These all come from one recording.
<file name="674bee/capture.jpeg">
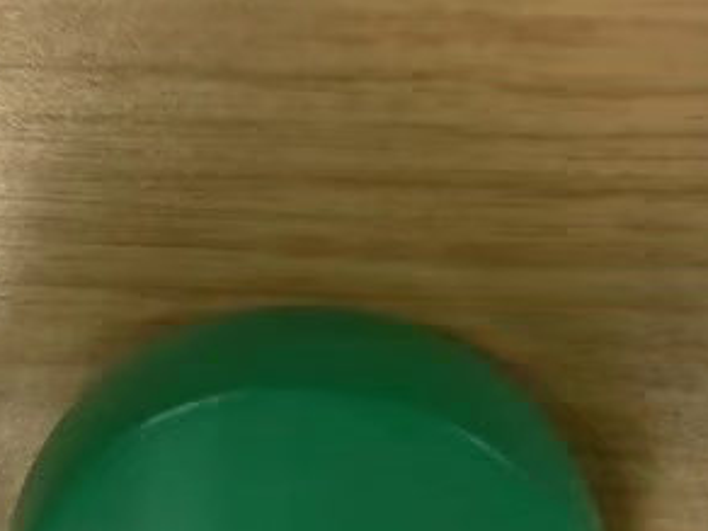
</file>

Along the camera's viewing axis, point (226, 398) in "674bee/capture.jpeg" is 0.078 metres out.
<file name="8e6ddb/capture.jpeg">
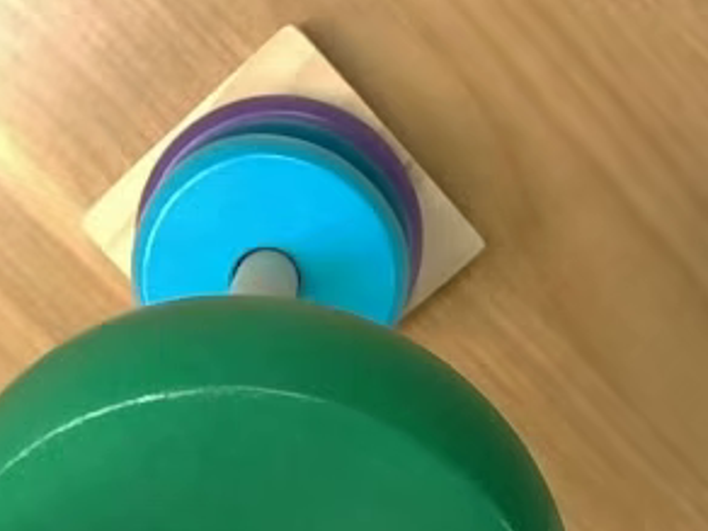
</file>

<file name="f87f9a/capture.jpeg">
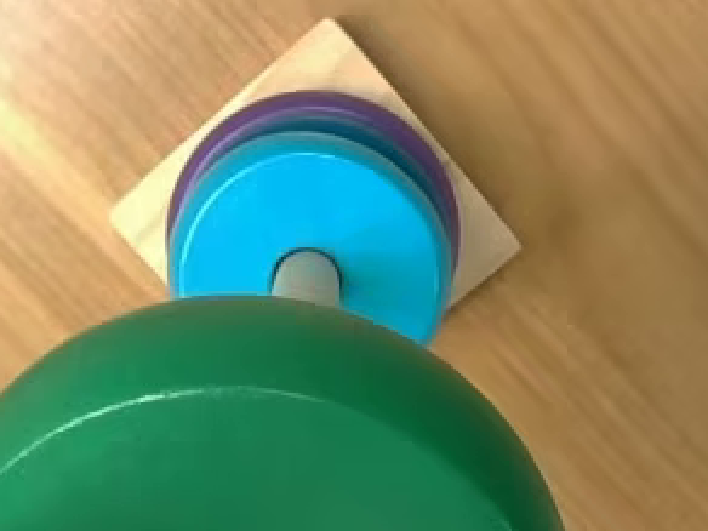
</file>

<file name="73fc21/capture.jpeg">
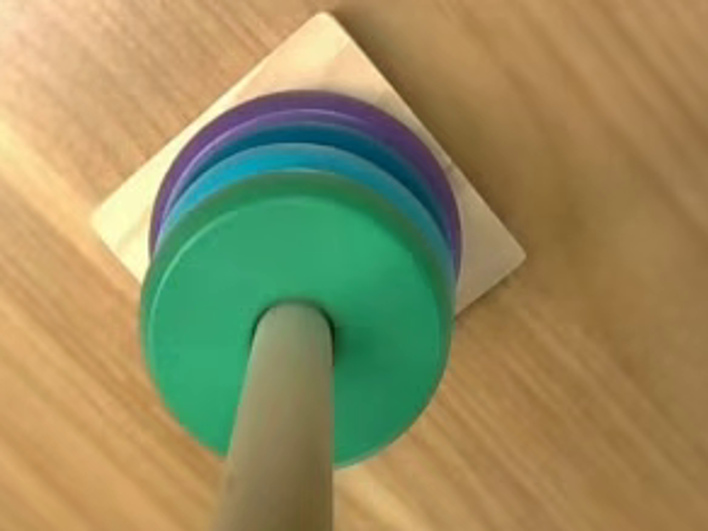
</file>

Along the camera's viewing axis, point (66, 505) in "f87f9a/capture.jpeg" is 0.074 metres out.
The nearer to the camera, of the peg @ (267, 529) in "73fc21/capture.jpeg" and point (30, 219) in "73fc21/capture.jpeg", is the peg @ (267, 529) in "73fc21/capture.jpeg".
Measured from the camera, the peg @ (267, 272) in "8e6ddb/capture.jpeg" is 0.198 metres away.
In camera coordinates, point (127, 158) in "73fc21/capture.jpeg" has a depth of 0.261 metres.
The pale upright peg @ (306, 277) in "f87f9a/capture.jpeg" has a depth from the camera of 0.193 metres.
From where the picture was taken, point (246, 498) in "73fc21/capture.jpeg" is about 0.105 metres away.
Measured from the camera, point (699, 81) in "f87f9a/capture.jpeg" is 0.280 metres away.
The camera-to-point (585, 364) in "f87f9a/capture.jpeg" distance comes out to 0.298 metres.
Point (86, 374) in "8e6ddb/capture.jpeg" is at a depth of 0.077 metres.
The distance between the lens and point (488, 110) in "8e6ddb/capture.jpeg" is 0.283 metres.
